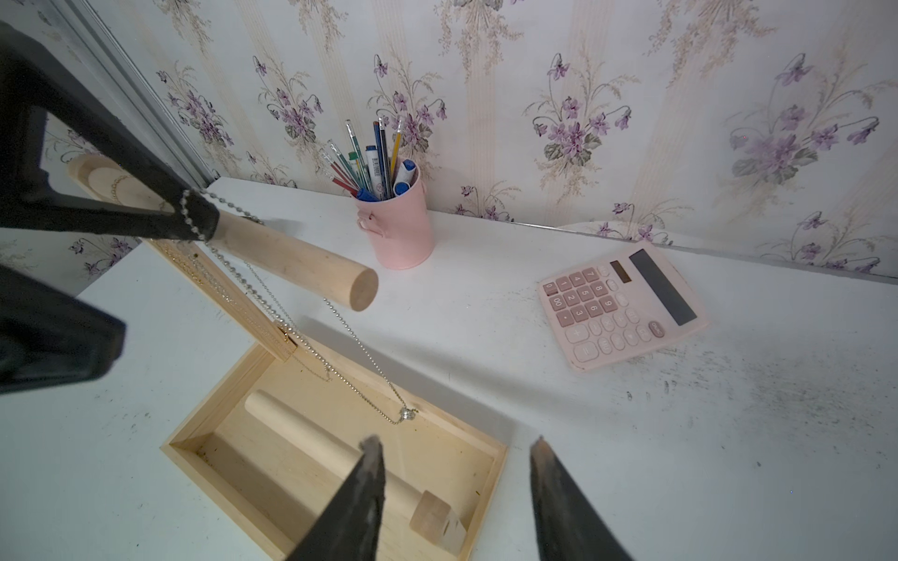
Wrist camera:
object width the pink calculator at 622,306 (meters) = 0.149
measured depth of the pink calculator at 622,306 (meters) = 0.357
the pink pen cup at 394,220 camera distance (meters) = 0.392
